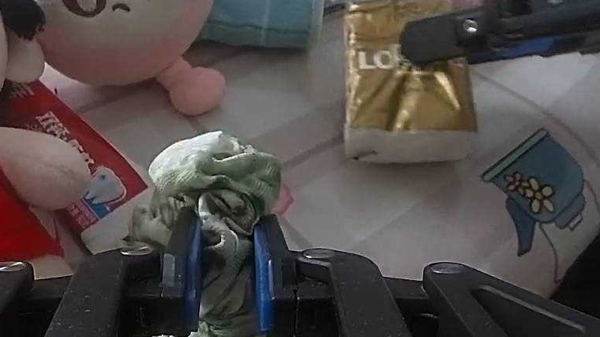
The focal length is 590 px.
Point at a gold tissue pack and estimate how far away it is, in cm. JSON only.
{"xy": [408, 84], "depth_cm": 22.2}
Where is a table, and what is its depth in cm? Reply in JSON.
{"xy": [580, 112], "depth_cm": 25.5}
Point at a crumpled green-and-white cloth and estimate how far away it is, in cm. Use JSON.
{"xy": [214, 190], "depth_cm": 12.2}
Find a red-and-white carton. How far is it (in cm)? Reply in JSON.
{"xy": [104, 159], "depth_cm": 23.2}
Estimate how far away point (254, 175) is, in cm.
12.6
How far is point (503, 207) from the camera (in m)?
0.218
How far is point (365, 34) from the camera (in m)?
0.237
